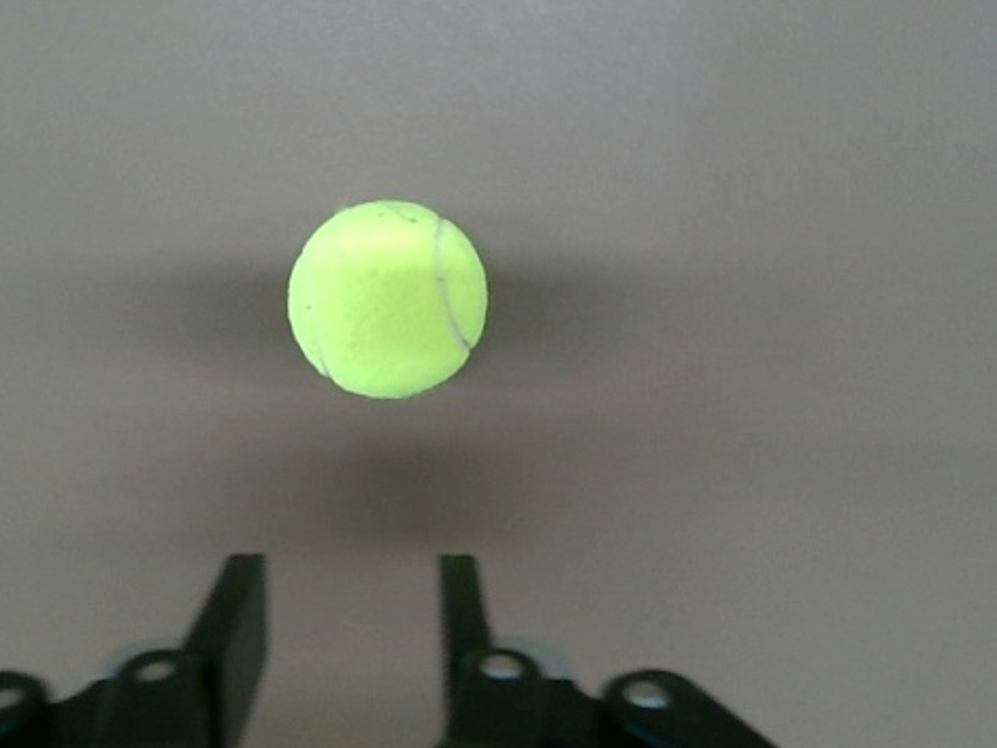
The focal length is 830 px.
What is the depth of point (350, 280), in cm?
25.3
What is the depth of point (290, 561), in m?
0.325
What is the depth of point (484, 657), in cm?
12.1
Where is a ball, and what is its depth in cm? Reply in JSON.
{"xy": [388, 299], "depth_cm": 25.2}
